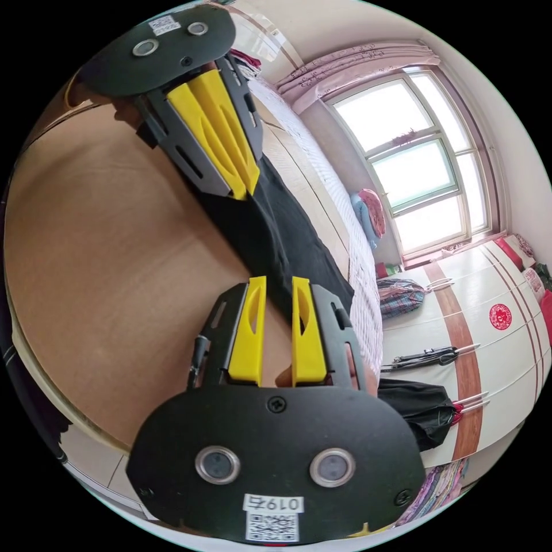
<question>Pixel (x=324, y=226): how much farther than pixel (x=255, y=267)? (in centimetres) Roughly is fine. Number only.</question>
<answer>38</answer>
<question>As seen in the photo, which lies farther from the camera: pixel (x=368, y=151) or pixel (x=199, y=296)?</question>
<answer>pixel (x=368, y=151)</answer>
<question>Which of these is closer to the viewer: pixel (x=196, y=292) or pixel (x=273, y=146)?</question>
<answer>pixel (x=196, y=292)</answer>
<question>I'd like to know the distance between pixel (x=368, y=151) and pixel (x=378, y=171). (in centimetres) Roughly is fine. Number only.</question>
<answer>42</answer>
